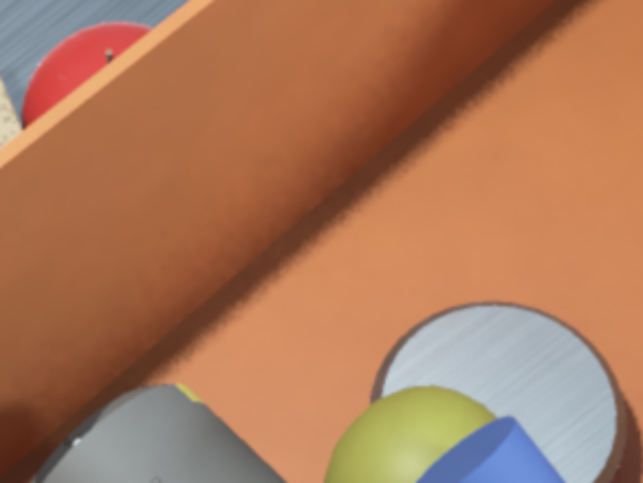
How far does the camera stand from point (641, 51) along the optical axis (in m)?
0.757

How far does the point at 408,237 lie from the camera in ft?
2.351

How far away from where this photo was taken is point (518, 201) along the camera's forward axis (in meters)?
0.724

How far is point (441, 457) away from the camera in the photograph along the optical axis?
0.555 metres

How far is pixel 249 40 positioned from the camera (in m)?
0.598

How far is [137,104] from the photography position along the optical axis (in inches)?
22.48
